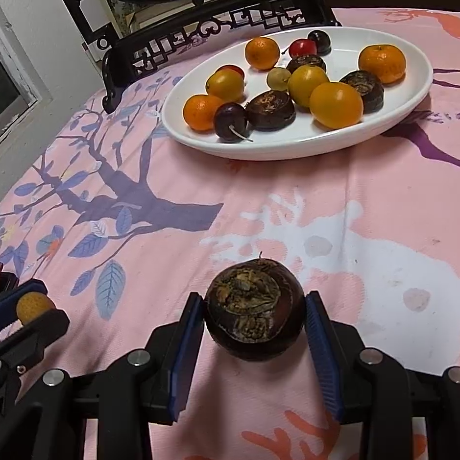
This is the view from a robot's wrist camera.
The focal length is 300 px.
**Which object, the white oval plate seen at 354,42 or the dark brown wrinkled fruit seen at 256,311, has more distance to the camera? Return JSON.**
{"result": "white oval plate"}

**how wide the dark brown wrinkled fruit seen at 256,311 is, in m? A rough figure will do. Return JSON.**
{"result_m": 0.04}

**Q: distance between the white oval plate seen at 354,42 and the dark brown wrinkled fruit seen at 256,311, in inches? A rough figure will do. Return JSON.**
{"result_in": 13}

